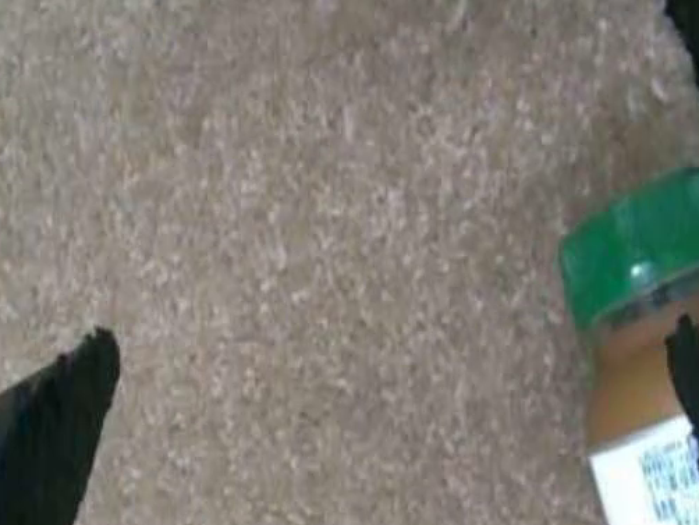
Q1. What depth would a depth sensor at the camera report for the green-capped bottle at [670, 467] (m)?
A1. About 0.150m.

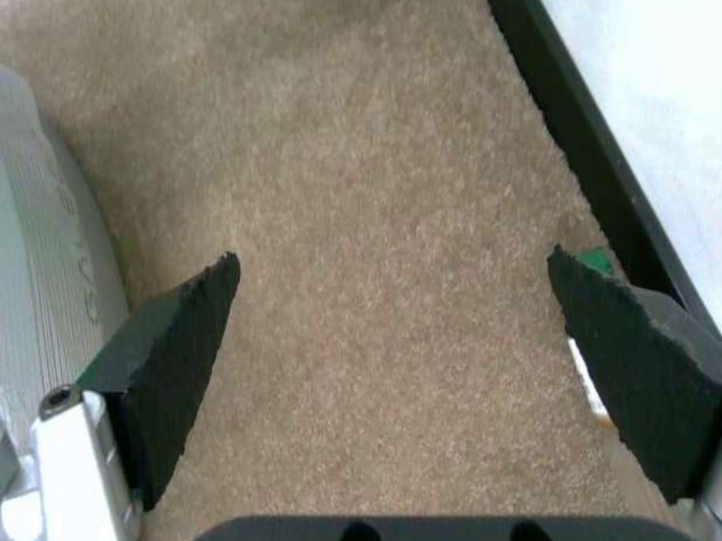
Q2. What depth would a depth sensor at the camera report for the spot at [414, 306] (m)?
A2. About 0.348m.

